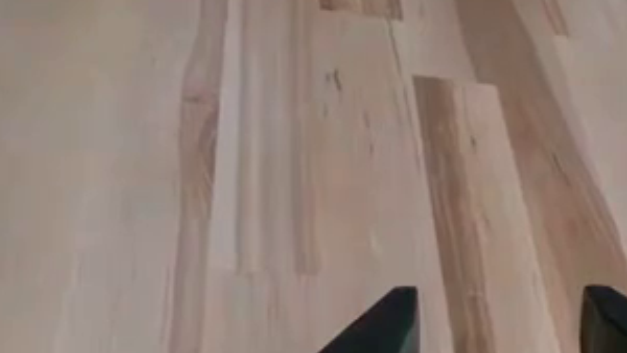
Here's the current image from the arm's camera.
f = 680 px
Which sits closer to the camera, the point at (548, 78) or the point at (352, 257), in this frame?

The point at (352, 257).

i need the depth for the point at (283, 136)

29.0 cm.

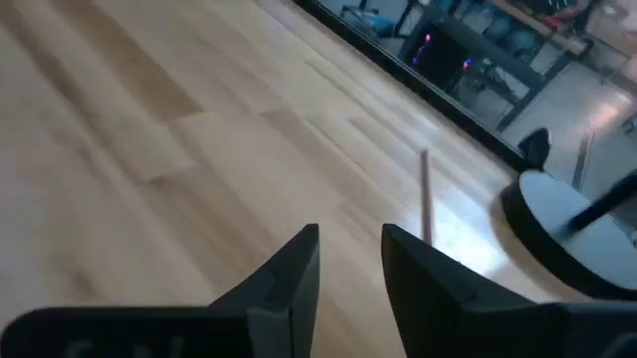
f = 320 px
Which sits closer to the camera, the point at (39, 112) or the point at (544, 92), in this frame?

The point at (39, 112).

i need the depth for the point at (250, 194)

24.5 cm.

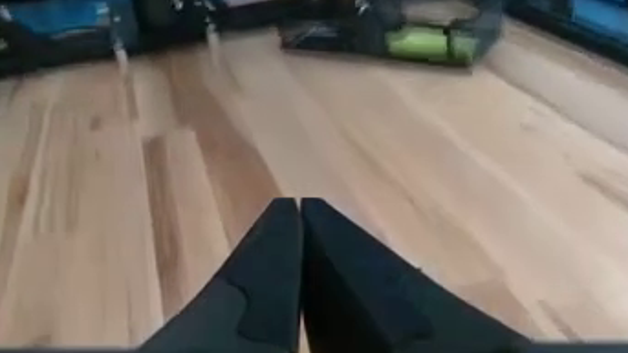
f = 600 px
Which sits closer to the camera, the point at (625, 17) or the point at (136, 260), in this frame?

The point at (136, 260).

i need the depth for the point at (11, 145)

48.7 cm.

